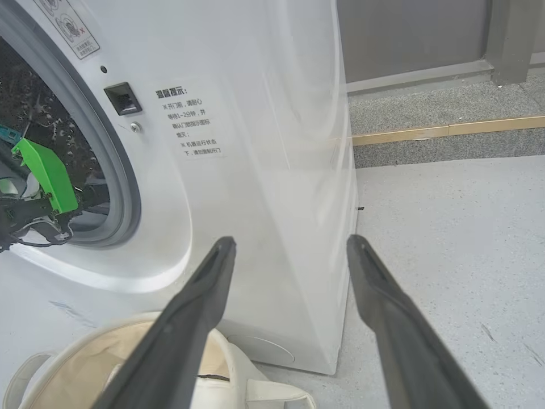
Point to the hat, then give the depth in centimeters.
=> not in the image
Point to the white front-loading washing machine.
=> x=271, y=170
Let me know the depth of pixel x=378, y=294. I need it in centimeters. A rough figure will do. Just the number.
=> 8
